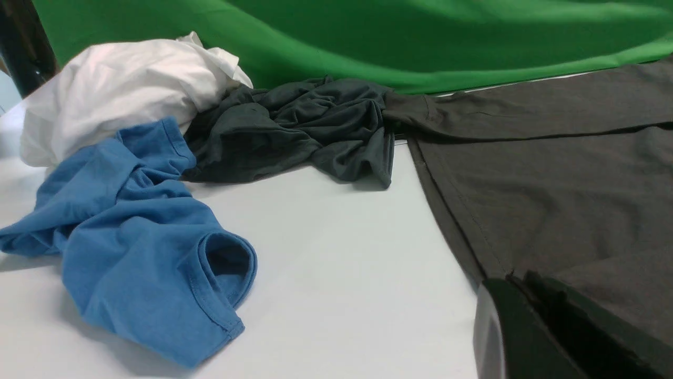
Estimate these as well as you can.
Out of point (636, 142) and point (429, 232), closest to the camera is point (429, 232).
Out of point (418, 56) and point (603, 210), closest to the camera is point (603, 210).
